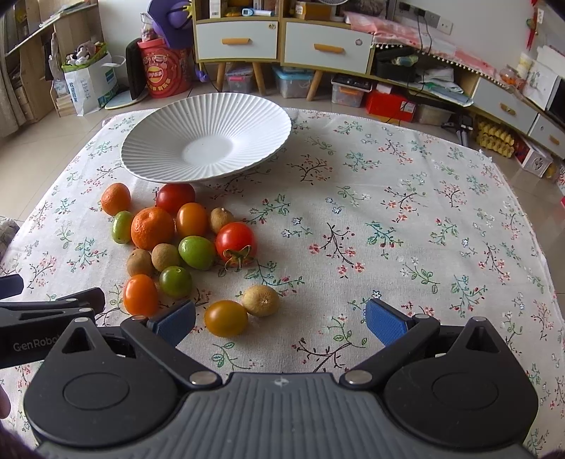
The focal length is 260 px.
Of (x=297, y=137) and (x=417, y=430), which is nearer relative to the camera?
(x=417, y=430)

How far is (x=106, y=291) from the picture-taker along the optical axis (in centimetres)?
19.9

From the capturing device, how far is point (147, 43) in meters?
0.87

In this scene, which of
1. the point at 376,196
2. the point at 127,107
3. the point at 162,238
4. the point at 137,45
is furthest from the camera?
the point at 127,107

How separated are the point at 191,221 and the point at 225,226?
0.03 m

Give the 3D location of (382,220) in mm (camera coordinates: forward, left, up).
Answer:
(259, -107, 20)

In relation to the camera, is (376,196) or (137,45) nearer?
(376,196)

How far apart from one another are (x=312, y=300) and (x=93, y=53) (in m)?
1.61

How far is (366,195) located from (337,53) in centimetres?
92.6

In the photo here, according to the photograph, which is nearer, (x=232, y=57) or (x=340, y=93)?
(x=232, y=57)

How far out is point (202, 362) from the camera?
172 mm

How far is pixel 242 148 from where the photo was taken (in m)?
0.30

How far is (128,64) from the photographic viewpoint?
897 millimetres

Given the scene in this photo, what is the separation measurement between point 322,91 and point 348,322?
1202mm

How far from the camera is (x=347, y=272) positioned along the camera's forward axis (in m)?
0.22

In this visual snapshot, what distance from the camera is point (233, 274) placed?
217mm

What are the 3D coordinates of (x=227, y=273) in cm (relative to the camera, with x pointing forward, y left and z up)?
(21.8, 4.5, -2.8)

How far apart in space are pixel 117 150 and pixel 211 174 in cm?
21.2

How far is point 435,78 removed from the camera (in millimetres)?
854

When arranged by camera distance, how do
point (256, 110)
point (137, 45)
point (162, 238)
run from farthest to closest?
point (137, 45) > point (256, 110) > point (162, 238)

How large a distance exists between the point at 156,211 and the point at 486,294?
0.33m

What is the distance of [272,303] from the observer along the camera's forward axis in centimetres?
18.5

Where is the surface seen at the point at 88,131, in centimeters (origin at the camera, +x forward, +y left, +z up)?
(97.7, 96.7, 54.7)
